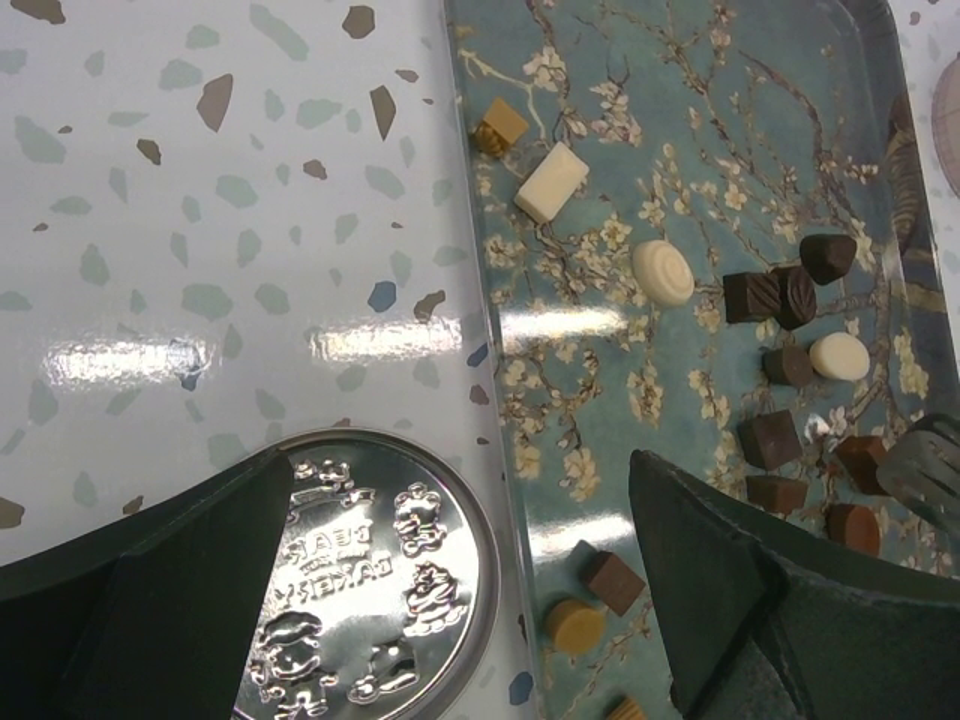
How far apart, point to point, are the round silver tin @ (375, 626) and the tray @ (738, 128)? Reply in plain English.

Just about 13.1 inches.

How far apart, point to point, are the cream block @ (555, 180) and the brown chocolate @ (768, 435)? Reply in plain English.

Just about 6.8 inches.

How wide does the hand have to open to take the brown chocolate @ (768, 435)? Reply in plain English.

Best guess: 1.1 inches.

